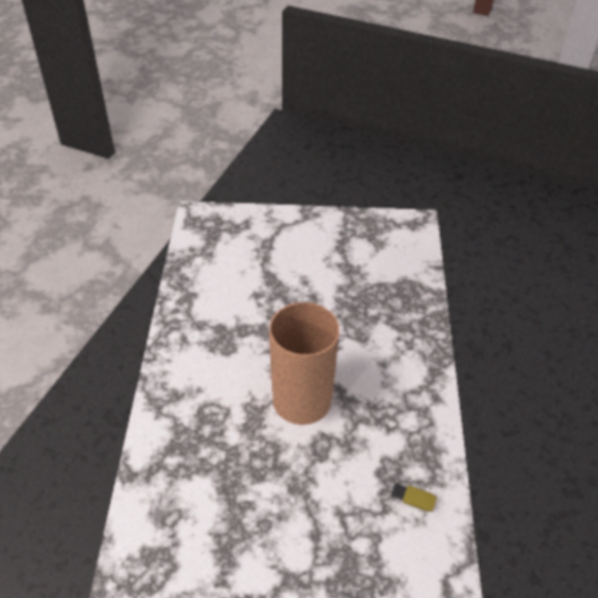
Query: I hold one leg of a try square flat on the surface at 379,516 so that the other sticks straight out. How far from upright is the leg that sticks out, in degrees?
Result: 0 deg.
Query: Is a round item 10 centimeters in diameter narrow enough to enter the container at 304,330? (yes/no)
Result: No.
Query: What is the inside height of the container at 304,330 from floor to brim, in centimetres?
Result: 11 centimeters.
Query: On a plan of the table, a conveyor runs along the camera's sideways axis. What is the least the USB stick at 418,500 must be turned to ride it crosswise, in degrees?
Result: 69 deg.
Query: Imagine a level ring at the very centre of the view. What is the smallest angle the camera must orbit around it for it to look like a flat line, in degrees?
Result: 47 deg.
